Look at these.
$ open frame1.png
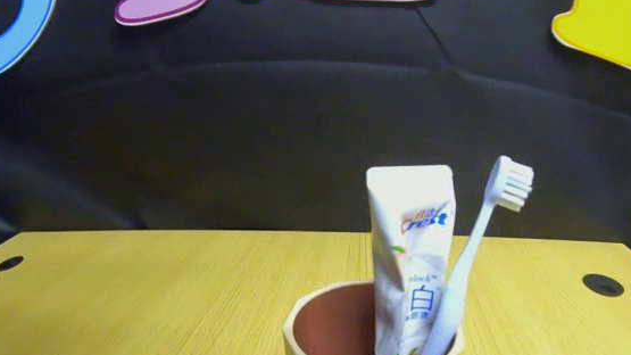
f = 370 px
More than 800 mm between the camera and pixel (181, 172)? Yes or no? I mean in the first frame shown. no
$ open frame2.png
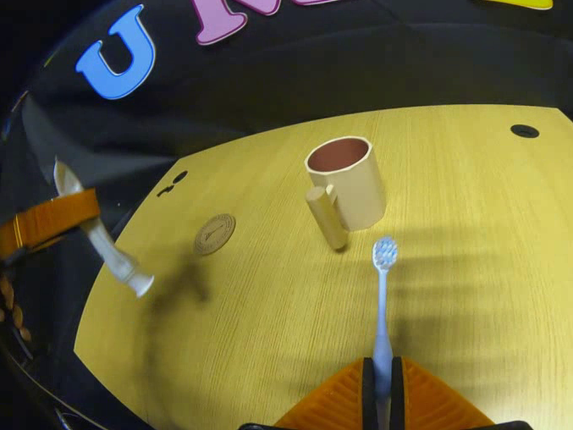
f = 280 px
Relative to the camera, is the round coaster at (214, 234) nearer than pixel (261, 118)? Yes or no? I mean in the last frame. yes
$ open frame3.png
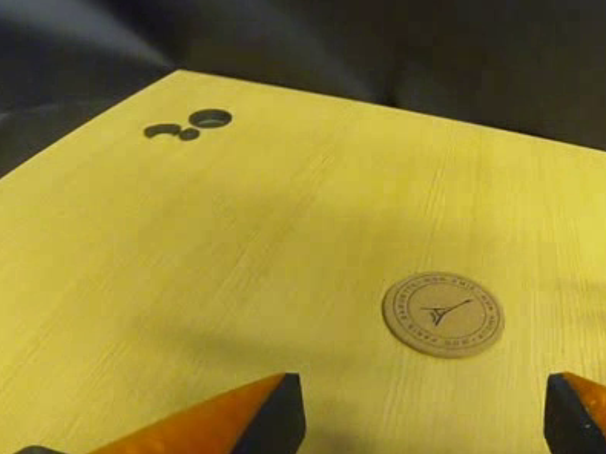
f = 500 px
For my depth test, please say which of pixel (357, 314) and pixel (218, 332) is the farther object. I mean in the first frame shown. Looks like pixel (218, 332).
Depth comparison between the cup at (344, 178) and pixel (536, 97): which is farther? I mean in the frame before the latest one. Pixel (536, 97) is deeper.
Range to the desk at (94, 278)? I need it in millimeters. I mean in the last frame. Looks like 359 mm.
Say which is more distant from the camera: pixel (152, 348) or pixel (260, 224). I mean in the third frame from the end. Pixel (260, 224), it's more distant.
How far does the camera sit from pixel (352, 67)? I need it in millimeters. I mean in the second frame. Around 463 mm.
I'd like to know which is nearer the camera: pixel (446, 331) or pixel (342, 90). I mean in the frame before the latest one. It looks like pixel (446, 331) is nearer.
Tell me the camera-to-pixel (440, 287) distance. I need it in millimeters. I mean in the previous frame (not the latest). Maybe 220 mm.
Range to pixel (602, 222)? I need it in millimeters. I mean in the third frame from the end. Close to 411 mm.
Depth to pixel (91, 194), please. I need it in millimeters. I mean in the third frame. 442 mm.
